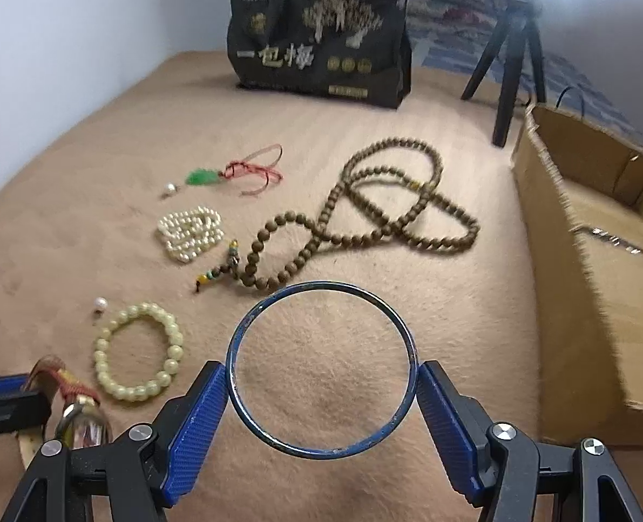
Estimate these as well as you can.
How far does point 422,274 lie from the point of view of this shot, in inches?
It's 7.2 in away.
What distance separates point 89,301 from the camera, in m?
0.179 m or so.
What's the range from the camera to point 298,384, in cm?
Roughly 14.3 cm.
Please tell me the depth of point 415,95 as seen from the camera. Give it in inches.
About 14.8 in from the camera.
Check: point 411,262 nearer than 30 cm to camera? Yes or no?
Yes.
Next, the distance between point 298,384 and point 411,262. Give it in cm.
They're about 9.5 cm apart.
